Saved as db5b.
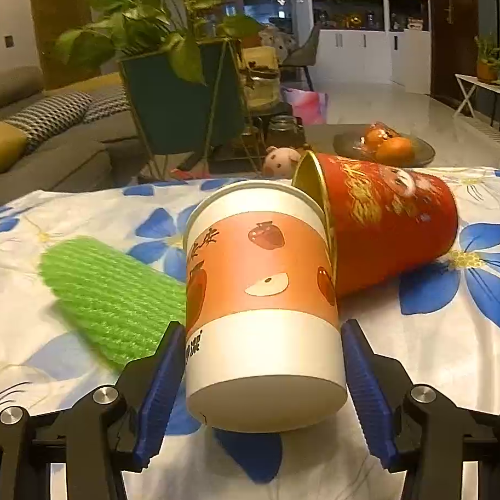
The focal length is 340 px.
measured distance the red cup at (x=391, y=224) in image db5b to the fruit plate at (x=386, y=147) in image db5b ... 54.5 cm
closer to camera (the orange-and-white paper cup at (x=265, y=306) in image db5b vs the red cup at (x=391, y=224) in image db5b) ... the orange-and-white paper cup
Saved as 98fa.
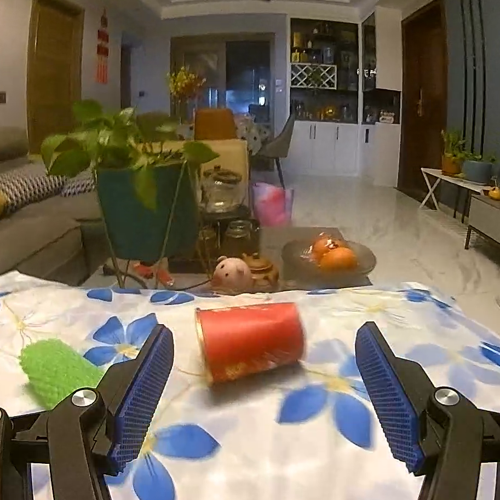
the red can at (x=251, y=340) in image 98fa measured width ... 5.6 cm
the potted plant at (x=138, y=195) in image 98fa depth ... 40.9 cm
